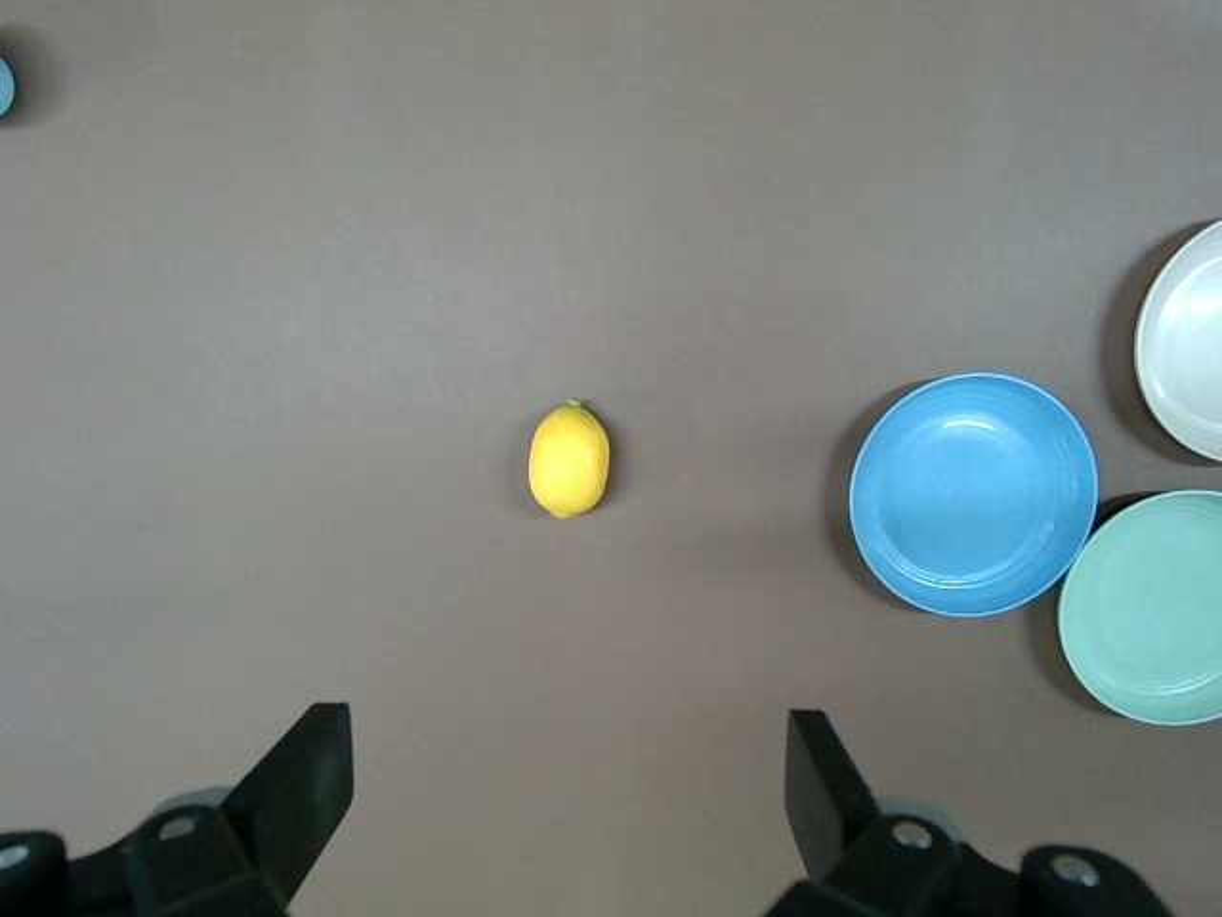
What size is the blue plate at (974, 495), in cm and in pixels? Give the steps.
Real size ≈ 19.5 cm
Edges: (850, 494), (1096, 494)
Apparent size = 1096 − 850 = 246 px
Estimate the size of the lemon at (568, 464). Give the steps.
Real size ≈ 8.9 cm
Edges: (568, 402), (568, 516)
Apparent size = 516 − 402 = 114 px
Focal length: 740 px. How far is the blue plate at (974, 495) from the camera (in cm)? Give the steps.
Depth = focal length × real size ÷ apparent size = 740 × 19.5 ÷ 246 = 58.7 cm
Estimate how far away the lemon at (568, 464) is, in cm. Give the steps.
Depth = focal length × real size ÷ apparent size = 740 × 8.9 ÷ 114 = 57.8 cm
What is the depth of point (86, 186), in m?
0.604
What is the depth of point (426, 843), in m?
0.670
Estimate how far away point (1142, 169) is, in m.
0.576
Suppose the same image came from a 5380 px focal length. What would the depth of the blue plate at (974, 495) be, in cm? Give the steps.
Depth = focal length × real size ÷ apparent size = 5380 × 19.5 ÷ 246 = 426.5 cm
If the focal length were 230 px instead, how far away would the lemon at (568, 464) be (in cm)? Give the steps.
Depth = focal length × real size ÷ apparent size = 230 × 8.9 ÷ 114 = 18.0 cm
